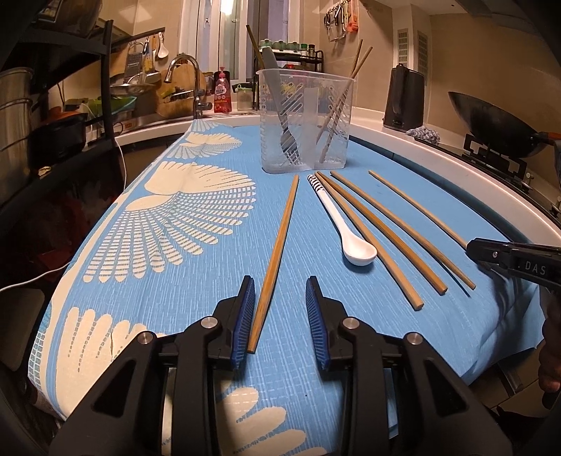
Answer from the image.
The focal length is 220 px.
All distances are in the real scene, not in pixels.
The spot at pixel (326, 389) and the spot at pixel (208, 179) sit about 28.0cm from each other.
The spot at pixel (452, 140) and the spot at pixel (391, 293) sit about 97.7cm from each other.
The spot at pixel (215, 177) and the spot at pixel (340, 294) sit about 23.9cm from each other.
The z-distance from the camera to the spot at pixel (335, 68) is 92.9cm.
Comparing the spot at pixel (340, 294) with the spot at pixel (215, 177), the nearer to the camera is the spot at pixel (340, 294).
The spot at pixel (208, 179) has a depth from the camera of 28.5cm.
Out of the spot at pixel (391, 293) and the spot at pixel (326, 389), closest to the camera is the spot at pixel (326, 389).
The spot at pixel (452, 140) lies at roughly 67.1cm from the camera.
